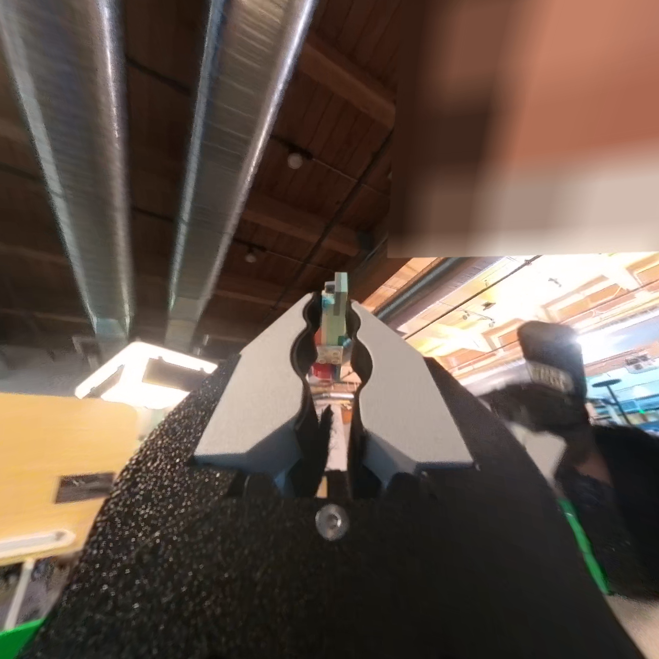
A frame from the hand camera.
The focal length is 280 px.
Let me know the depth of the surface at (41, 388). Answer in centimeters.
401.4 centimeters
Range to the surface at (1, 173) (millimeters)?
2302 millimeters
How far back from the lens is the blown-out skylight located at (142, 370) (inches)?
22.0 inches
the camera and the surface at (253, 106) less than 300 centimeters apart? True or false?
True
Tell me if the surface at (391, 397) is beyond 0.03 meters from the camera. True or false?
True
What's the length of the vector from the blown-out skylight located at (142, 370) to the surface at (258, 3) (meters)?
1.693 meters
